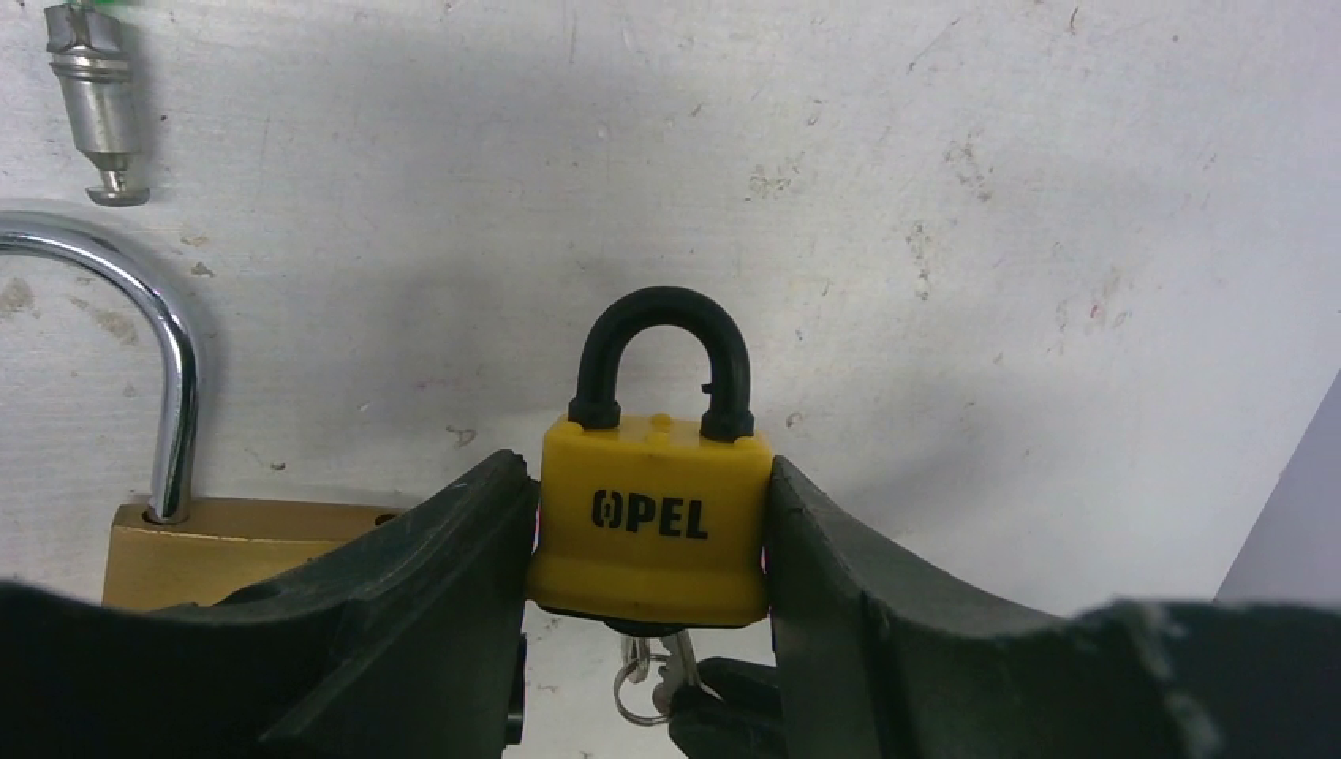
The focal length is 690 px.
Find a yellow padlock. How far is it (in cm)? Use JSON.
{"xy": [653, 481], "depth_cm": 12.4}
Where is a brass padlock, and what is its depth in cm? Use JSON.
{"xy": [198, 546], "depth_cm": 15.1}
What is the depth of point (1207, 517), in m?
0.41
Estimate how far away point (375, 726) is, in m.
0.07
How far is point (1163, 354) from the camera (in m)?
0.32
